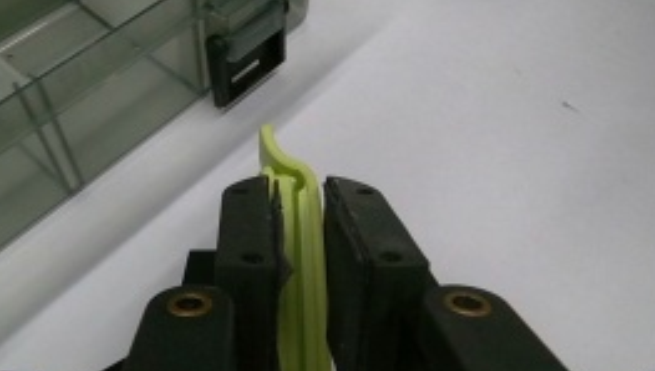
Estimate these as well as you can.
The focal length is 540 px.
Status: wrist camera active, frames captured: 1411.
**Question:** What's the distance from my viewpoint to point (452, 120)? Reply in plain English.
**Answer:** The depth is 170 millimetres.

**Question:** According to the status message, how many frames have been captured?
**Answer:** The status message reports that 1411 frames have been captured.

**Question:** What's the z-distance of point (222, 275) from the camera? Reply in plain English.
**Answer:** The camera is 74 millimetres from point (222, 275).

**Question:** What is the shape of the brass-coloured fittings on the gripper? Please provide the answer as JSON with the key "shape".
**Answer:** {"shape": "round"}

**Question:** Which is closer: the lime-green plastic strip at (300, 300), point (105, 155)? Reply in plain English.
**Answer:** The lime-green plastic strip at (300, 300) is nearer.

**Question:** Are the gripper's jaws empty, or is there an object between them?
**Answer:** There is an object between the gripper's jaws.

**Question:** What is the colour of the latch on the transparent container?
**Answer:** Black

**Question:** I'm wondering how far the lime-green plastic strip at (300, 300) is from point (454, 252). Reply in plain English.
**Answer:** My estimate is 65 millimetres.

